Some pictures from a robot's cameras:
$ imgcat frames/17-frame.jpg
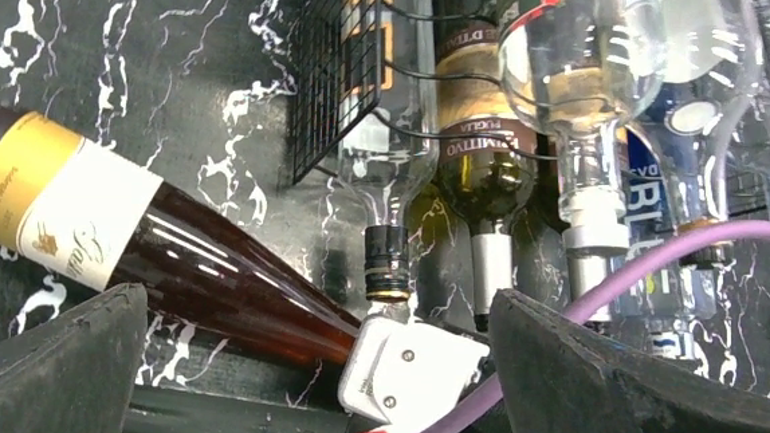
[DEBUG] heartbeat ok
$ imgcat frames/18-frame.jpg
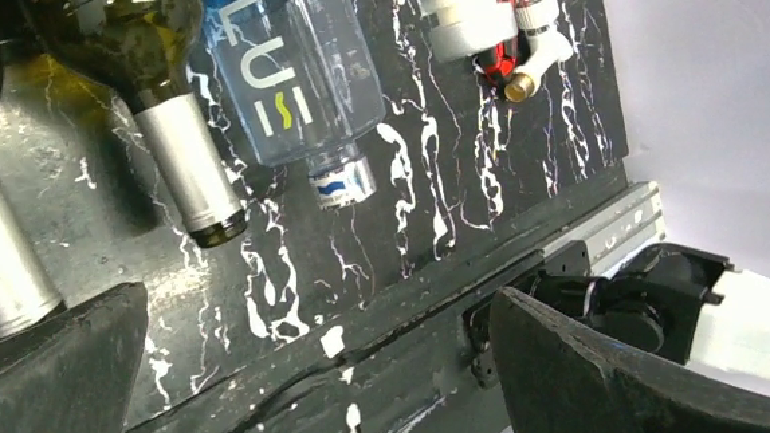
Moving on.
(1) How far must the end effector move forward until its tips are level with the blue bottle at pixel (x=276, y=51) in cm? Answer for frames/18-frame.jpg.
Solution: Around 16.4 cm to go.
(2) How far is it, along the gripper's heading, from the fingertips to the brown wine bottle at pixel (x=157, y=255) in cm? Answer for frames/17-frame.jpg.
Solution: Close to 10.1 cm.
